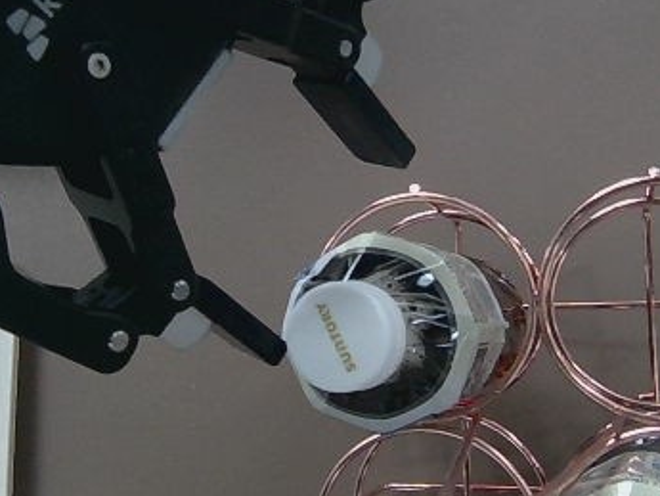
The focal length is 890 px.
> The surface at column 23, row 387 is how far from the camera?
About 19.2 inches
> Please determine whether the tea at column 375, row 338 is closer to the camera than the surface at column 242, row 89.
Yes
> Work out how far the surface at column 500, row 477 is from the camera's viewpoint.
About 17.5 inches
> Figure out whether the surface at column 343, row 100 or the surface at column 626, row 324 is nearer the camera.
The surface at column 343, row 100
